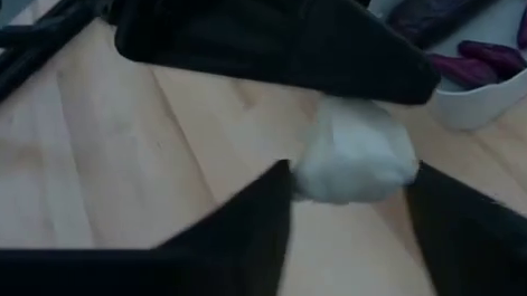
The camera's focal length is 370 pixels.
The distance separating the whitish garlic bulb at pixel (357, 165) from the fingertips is 0.019 meters.
